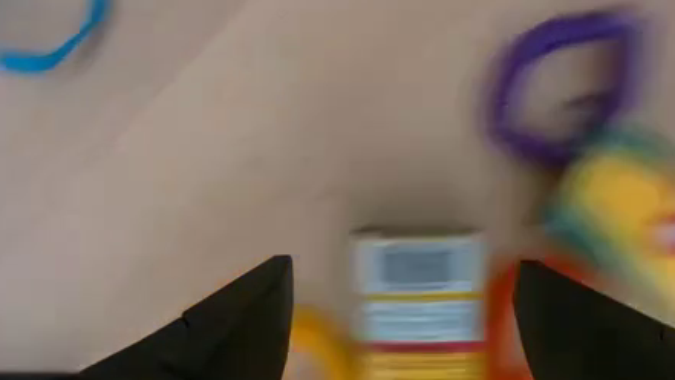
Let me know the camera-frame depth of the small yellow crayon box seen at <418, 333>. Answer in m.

It's roughly 0.145 meters from the lens.

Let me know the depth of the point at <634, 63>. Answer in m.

It's roughly 0.142 meters from the lens.

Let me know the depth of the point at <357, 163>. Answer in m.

It's roughly 0.148 meters from the lens.

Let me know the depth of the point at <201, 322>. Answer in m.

It's roughly 0.074 meters from the lens.

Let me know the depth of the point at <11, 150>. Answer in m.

It's roughly 0.149 meters from the lens.

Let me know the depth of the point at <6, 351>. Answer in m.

It's roughly 0.158 meters from the lens.

